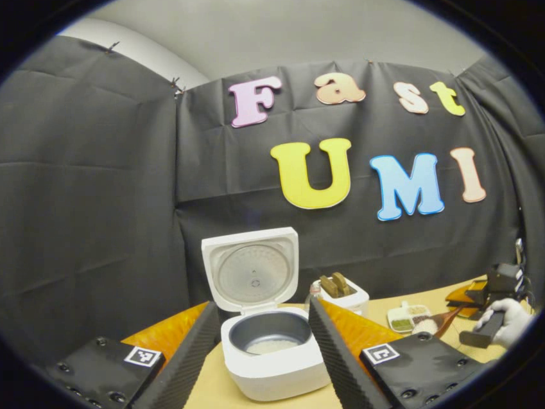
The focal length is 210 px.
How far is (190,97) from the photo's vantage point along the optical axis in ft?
3.505

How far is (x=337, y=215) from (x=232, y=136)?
0.666 metres

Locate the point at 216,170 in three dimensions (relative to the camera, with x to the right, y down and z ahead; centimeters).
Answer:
(-27.6, -19.3, 97.0)

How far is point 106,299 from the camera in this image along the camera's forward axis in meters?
0.484

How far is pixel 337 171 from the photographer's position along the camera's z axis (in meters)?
0.843

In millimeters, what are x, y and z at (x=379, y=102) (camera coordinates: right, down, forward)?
(537, -579, 798)

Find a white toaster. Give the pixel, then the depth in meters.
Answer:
(347, 295), 0.546 meters

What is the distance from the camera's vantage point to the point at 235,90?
3.286 ft

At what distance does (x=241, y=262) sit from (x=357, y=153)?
0.706 metres

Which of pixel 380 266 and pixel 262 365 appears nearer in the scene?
pixel 262 365

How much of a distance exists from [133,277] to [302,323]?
2.191ft

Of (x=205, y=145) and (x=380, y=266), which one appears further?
(x=205, y=145)

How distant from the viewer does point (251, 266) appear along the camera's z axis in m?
0.535

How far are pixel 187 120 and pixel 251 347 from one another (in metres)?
1.268

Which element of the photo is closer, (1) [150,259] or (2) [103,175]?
(2) [103,175]

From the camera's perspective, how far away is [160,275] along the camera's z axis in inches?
30.43

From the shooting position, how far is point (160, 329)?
0.284 ft

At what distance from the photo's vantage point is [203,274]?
3.131 ft

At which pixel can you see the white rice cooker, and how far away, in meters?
(274, 359), 0.292 meters
